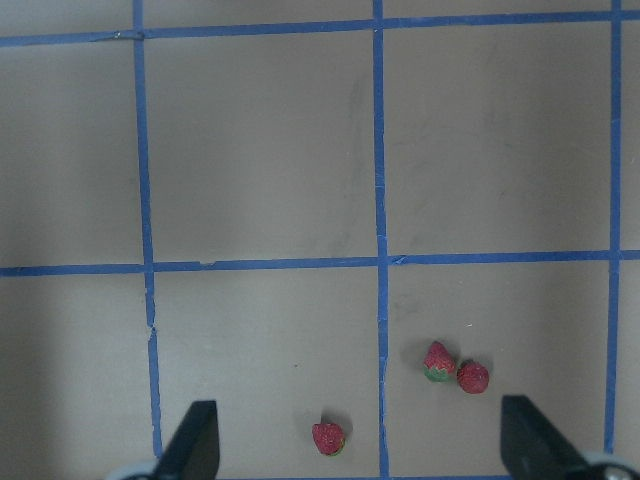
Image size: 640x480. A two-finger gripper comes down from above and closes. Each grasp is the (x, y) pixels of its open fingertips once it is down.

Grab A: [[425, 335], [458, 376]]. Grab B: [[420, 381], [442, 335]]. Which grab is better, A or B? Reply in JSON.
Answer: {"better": "B", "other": "blocked"}

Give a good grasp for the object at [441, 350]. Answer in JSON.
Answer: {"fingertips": [[420, 380], [451, 341]]}

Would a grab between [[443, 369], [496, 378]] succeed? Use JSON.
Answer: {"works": false, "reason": "blocked"}

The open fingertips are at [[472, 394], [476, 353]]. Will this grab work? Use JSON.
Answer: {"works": true}

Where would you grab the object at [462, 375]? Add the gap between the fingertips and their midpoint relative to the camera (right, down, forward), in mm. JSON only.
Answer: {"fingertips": [[467, 347], [472, 400]], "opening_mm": 56, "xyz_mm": [152, 136, 476]}

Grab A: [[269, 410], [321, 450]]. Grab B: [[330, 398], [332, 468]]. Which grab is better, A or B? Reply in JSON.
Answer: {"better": "B", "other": "finger_hits_object"}

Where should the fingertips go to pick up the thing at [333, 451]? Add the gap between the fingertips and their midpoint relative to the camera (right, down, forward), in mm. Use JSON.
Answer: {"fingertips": [[303, 433], [354, 434]], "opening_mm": 53, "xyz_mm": [8, 201, 484]}

